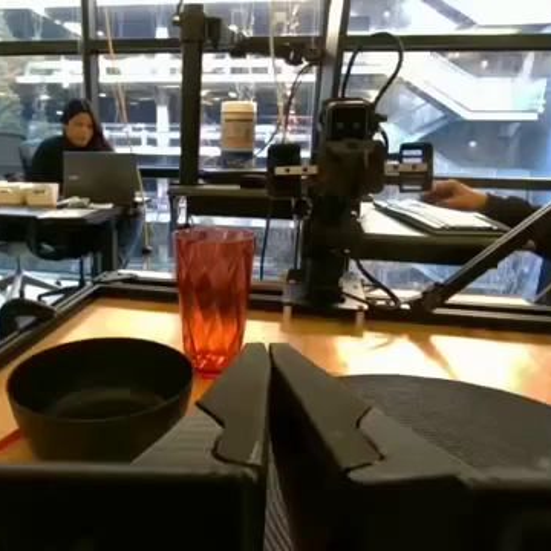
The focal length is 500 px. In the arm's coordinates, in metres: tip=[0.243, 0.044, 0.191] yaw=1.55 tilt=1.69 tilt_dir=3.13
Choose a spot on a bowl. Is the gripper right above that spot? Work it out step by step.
Bowl: at (100, 389)
Spot straight below the gripper: below the image
Offset right in the image: about -0.112 m
Offset up in the image: about 0.349 m
Image right, in the arm's axes = (cos(yaw), sin(yaw)) = (cos(1.55), sin(1.55)) = (0.021, 1.000)
Image up, in the arm's axes = (-sin(yaw), cos(yaw)) = (-1.000, 0.021)
Move = offset right * image right + offset up * image up = -0.112 * (0.021, 1.000) + 0.349 * (-1.000, 0.021) = (-0.351, -0.105) m
New position = tip + move = (0.243, 0.044) + (-0.351, -0.105) = (-0.108, -0.061) m
Distance to move = sqrt((-0.351)^2 + (-0.105)^2) = 0.366 m
Lined up (within 0.02 m)? 0.366 >= 0.02, so no
